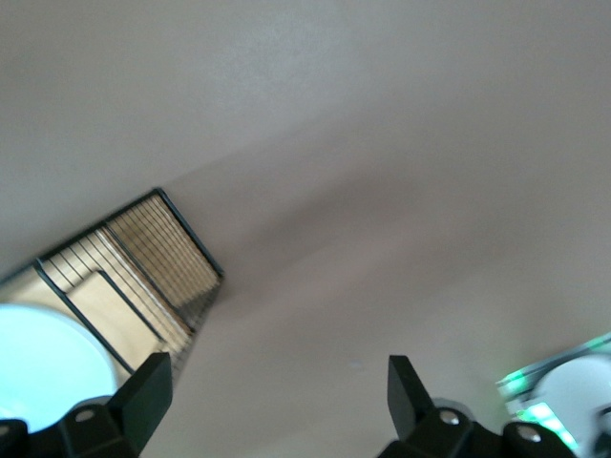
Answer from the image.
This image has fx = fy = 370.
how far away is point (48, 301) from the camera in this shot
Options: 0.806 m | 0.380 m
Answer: 0.380 m
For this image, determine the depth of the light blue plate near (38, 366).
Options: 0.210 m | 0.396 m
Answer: 0.396 m
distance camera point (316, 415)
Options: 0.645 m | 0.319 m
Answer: 0.645 m
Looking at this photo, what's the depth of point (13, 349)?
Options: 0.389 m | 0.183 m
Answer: 0.389 m
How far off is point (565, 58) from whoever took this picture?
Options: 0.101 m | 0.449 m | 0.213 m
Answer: 0.449 m
